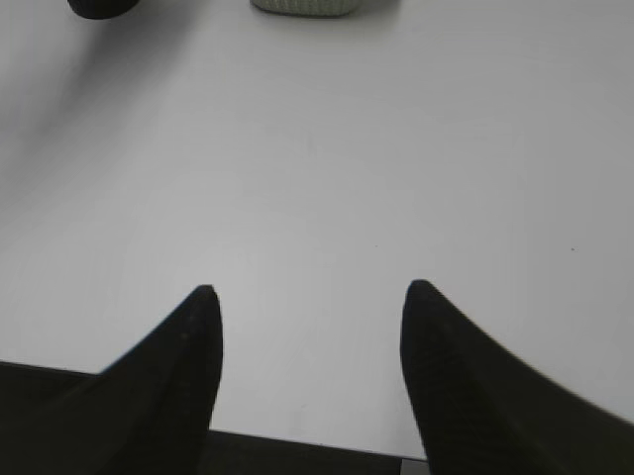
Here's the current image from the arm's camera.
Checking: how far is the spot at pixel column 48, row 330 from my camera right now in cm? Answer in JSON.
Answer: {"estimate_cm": 34.5}
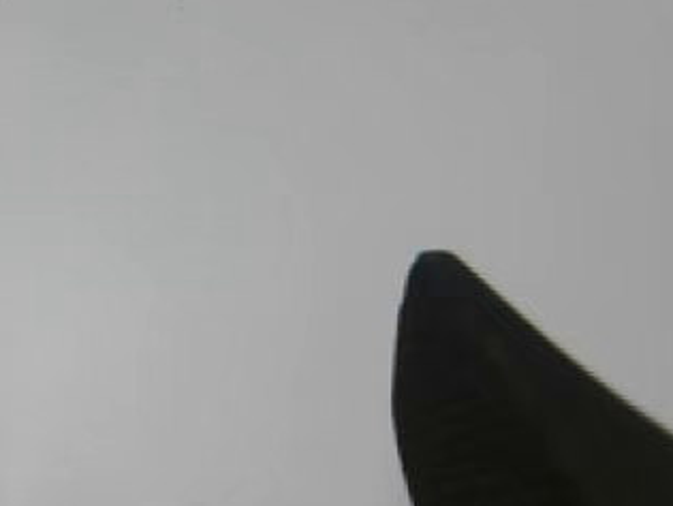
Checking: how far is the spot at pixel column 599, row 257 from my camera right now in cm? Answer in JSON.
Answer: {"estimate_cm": 37.5}
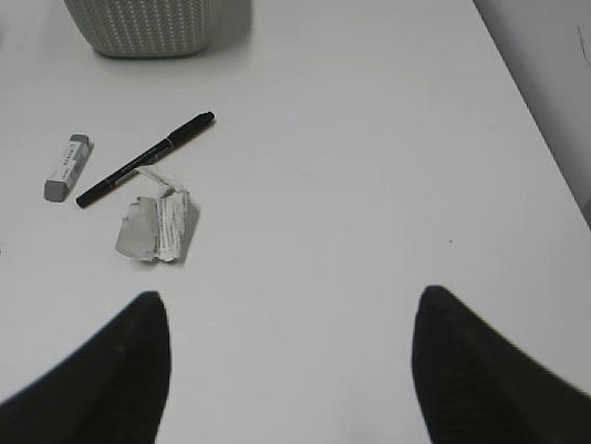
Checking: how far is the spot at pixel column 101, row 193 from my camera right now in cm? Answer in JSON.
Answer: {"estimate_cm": 42.4}
